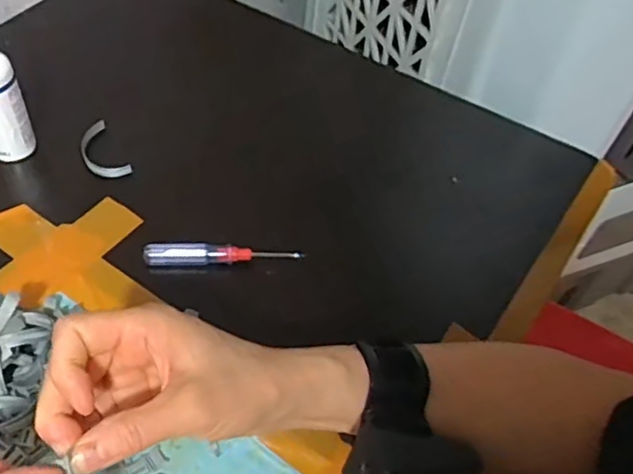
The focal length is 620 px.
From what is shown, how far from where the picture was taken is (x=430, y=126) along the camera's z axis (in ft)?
2.190

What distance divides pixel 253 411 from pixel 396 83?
447 mm

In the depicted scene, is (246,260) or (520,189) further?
(520,189)

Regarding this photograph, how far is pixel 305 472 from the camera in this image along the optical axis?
15.08 inches

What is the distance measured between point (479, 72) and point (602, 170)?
225mm

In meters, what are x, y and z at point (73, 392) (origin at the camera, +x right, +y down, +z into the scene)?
(-0.111, 0.071, 0.268)

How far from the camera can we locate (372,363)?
1.148 ft

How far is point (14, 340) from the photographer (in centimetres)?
37.8

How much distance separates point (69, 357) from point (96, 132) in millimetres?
325

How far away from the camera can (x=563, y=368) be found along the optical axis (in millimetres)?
388

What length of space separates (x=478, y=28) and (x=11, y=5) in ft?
1.712

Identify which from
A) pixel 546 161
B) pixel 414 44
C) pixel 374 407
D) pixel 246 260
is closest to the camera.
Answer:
pixel 374 407

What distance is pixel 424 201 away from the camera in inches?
28.04

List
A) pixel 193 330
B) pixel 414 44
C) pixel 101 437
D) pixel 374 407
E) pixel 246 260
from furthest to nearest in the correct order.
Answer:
pixel 414 44, pixel 246 260, pixel 374 407, pixel 193 330, pixel 101 437

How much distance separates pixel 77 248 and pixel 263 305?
154 mm

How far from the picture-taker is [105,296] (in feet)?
1.442

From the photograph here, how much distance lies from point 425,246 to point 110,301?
0.406 metres

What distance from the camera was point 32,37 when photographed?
2.110 ft

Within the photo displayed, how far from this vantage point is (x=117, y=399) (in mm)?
318

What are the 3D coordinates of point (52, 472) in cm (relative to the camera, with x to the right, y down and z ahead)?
(-11.7, 10.5, 25.8)

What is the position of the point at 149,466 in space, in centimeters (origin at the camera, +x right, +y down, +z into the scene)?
(-10.3, 14.2, 36.8)

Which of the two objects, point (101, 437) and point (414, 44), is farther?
point (414, 44)

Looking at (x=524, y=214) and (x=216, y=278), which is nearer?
(x=216, y=278)
